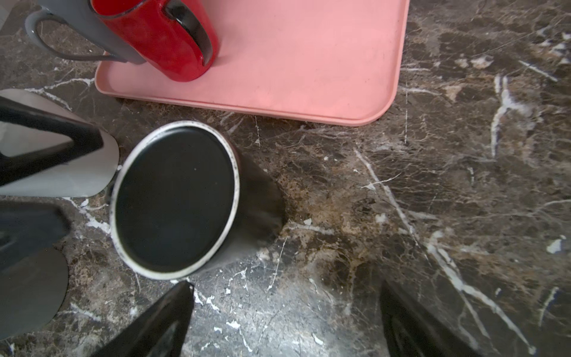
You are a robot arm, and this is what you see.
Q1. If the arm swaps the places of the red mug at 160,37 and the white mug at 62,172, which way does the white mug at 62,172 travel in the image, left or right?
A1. right

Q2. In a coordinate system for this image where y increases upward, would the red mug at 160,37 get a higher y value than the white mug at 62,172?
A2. yes

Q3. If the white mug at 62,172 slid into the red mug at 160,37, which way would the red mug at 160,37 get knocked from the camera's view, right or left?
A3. right

